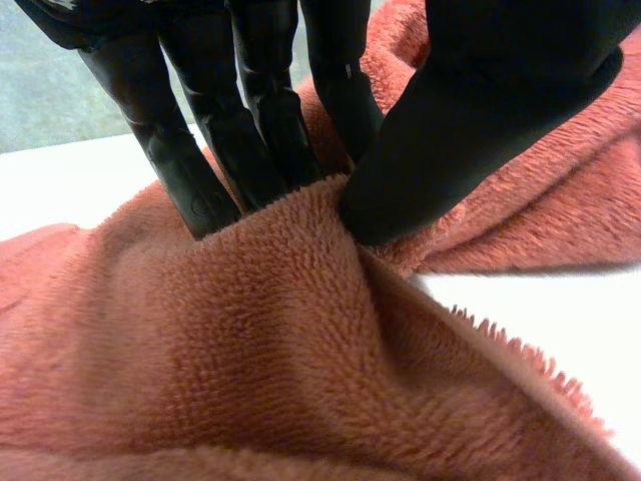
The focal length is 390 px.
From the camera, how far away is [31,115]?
599mm

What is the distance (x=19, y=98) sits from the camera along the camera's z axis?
58.7 cm

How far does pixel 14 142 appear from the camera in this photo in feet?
1.997

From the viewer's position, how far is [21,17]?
54.8 centimetres

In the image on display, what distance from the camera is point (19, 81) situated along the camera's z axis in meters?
0.578

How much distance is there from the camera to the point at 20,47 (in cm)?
56.2

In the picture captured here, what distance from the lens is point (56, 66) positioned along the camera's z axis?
580 millimetres

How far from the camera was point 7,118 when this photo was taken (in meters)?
0.593
